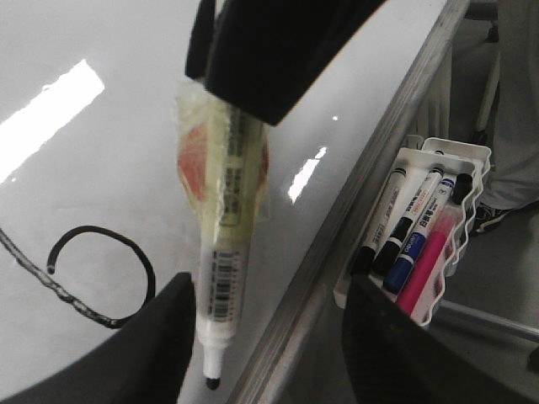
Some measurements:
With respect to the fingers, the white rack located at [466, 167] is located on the right.
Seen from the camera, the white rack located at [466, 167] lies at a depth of forty-five centimetres.
